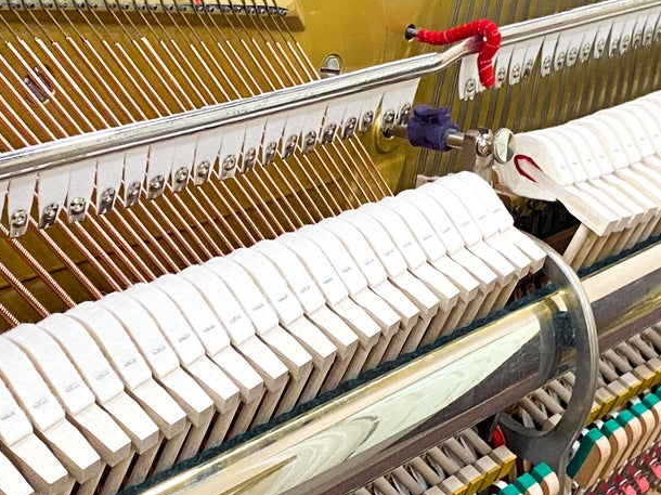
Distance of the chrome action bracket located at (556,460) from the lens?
Around 135.9 cm.

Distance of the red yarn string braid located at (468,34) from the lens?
Around 136.1 cm.

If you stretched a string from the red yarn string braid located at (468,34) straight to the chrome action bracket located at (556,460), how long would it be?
Around 24.3 cm.

